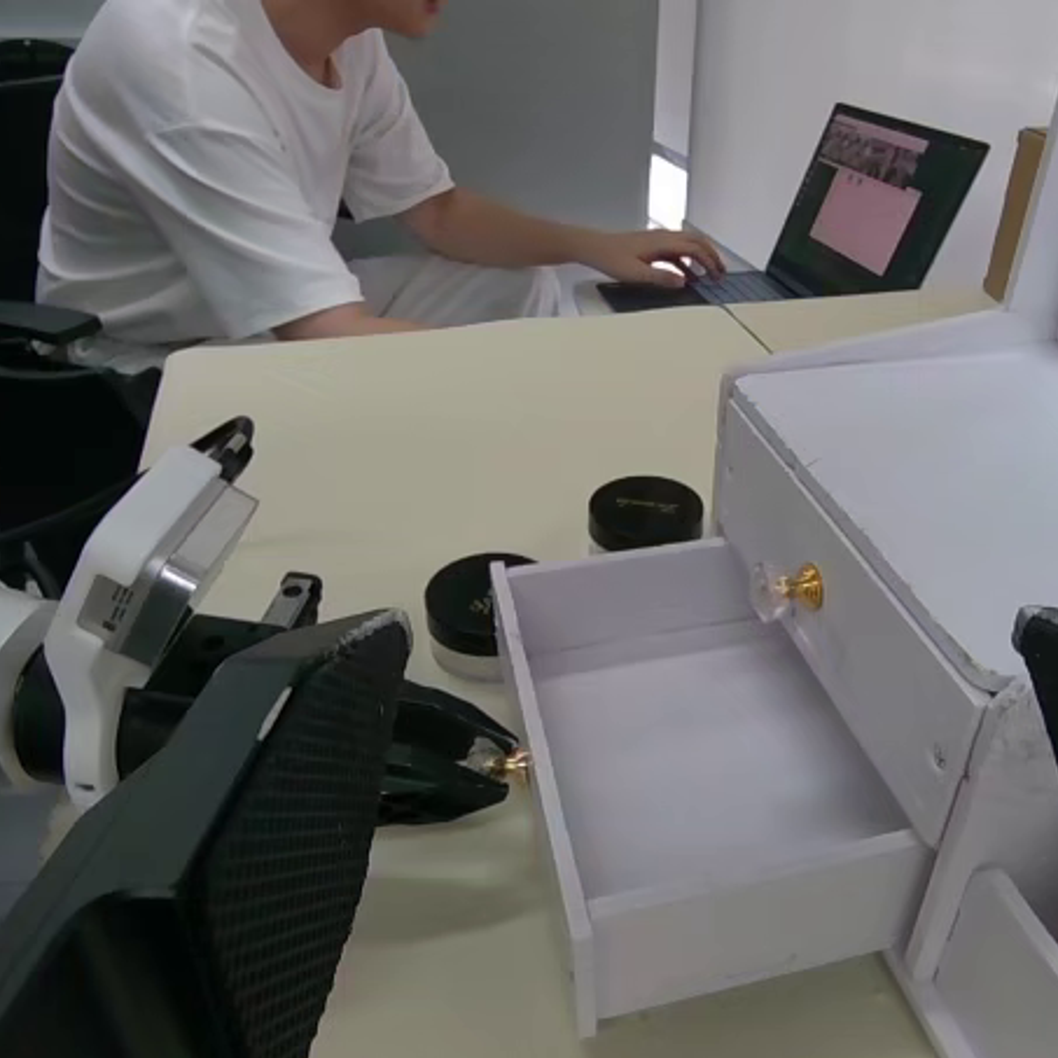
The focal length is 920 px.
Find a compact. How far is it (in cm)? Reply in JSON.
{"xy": [461, 606], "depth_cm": 35.5}
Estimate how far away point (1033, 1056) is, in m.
0.209
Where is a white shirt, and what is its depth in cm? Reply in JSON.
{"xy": [206, 162], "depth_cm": 80.3}
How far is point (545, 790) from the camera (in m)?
0.238
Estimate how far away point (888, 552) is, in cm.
22.6
